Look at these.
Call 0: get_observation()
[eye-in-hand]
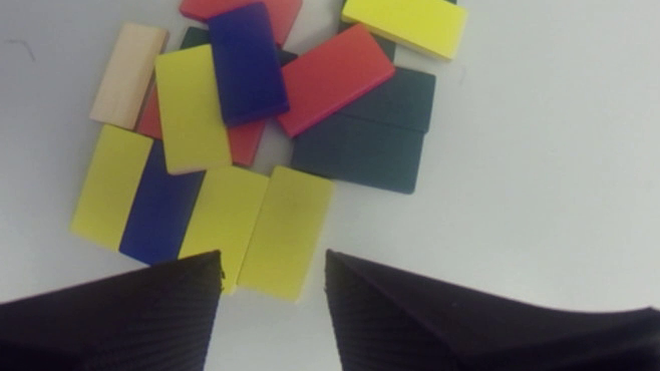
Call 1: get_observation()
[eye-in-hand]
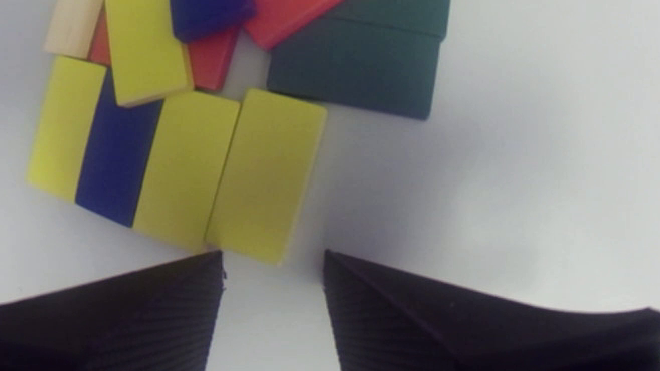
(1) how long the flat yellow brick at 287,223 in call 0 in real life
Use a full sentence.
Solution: The longest visible dimension of the flat yellow brick at 287,223 in call 0 is 0.041 m.
